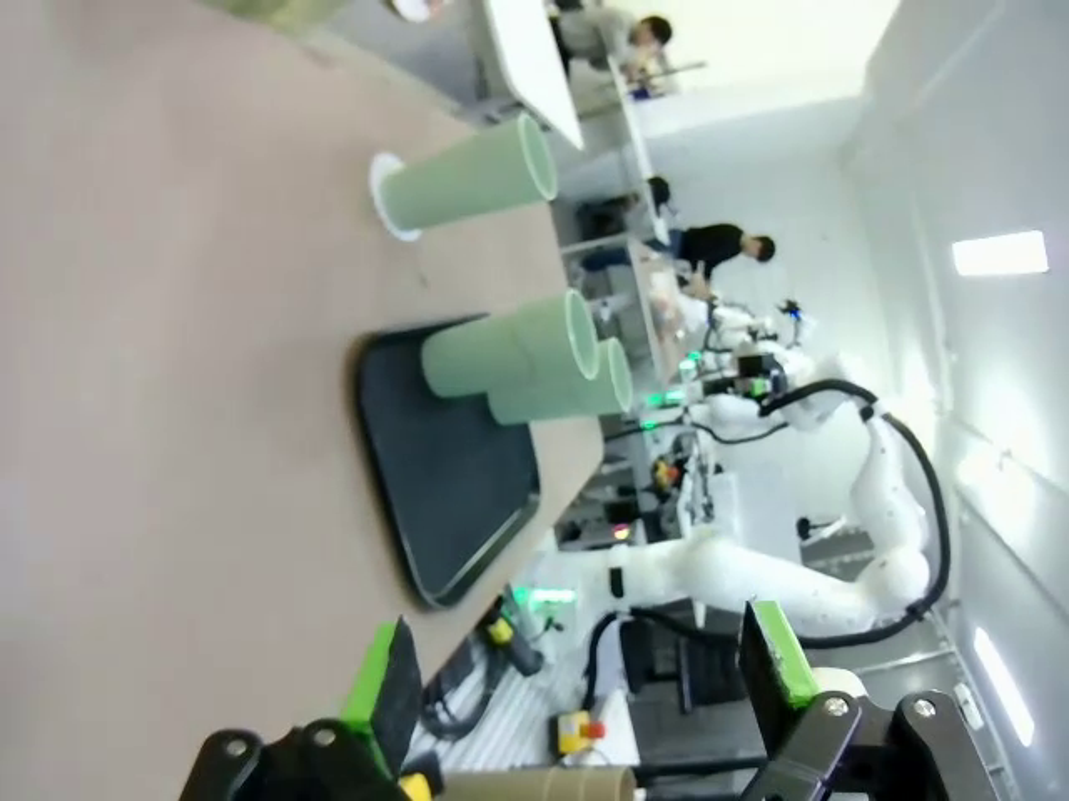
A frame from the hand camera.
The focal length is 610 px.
the pale green cup at [547, 341] width (real)	7 cm.
depth of the pale green cup at [547, 341]	54 cm.
